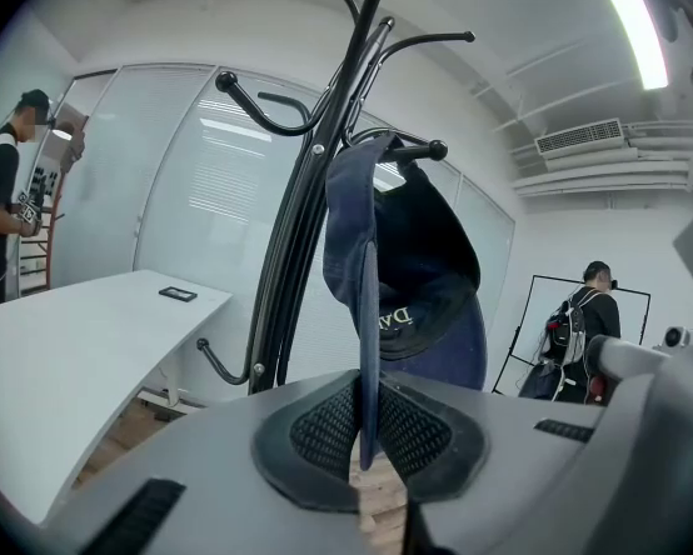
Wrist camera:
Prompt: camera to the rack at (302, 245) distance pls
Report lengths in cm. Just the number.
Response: 20

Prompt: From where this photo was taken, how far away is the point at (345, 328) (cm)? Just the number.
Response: 127

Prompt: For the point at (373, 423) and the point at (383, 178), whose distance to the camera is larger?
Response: point at (383, 178)

